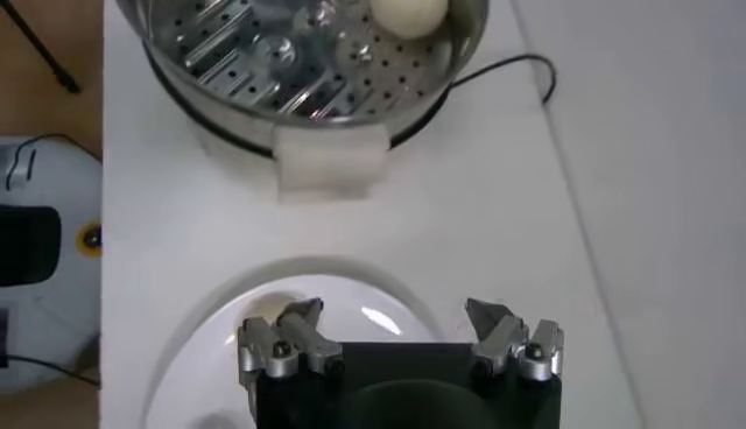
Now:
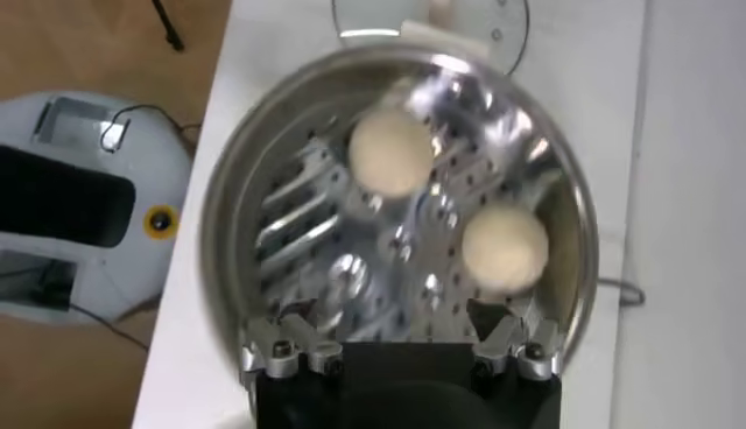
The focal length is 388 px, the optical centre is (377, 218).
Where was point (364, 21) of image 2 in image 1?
out of view
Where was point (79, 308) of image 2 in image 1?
[21, 357]
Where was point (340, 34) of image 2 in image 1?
out of view
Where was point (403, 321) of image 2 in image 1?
[340, 77]
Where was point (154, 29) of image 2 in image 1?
[41, 78]
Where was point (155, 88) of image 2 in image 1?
[58, 132]
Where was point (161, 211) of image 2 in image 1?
[94, 227]
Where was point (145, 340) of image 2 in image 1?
hidden
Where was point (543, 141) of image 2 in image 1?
out of view
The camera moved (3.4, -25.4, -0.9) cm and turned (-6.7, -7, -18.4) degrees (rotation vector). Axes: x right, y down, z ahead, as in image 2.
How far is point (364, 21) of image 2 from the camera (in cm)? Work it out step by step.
In image 1: out of view, so can't triangulate
Depth ≈ 52.3 cm
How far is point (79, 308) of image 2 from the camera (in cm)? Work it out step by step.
In image 1: (21, 357)
Lens distortion: small
Corrected for the turn = (21, 357) rotated by (6.7, 7, 18.4) degrees = (89, 200)
Shift in y = 200 − 308 = -108 px
Pixels from centre = 200 − 218 = -18 px
Depth = (focal length × move down − pixels from centre × move ahead) ÷ shift = (388 × (-25.4) − (-18) × (-0.9)) ÷ (-108) = (-9855.2 − 16.2) ÷ (-108) = -9871.4 ÷ (-108) = 91.4 cm
